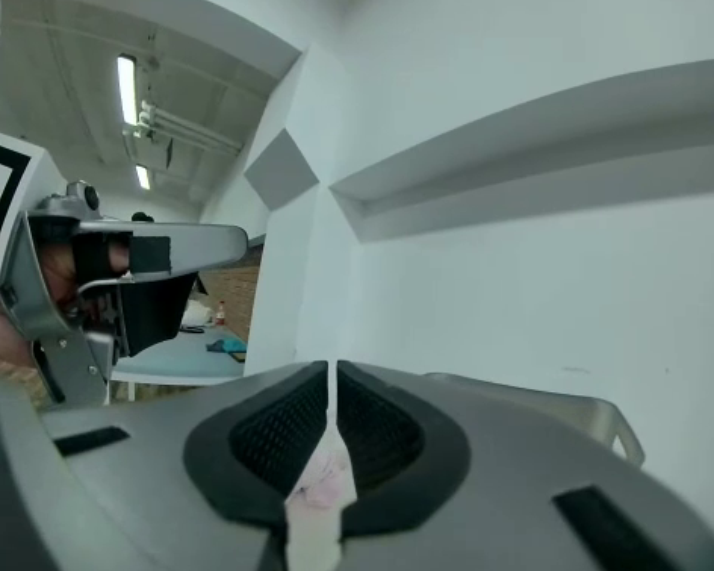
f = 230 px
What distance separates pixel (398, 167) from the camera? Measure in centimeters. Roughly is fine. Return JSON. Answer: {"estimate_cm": 52}
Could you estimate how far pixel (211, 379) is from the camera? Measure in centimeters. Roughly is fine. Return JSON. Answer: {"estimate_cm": 81}
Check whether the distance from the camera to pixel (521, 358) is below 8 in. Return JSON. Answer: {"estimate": false}
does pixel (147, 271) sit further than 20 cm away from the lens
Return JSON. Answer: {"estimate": false}
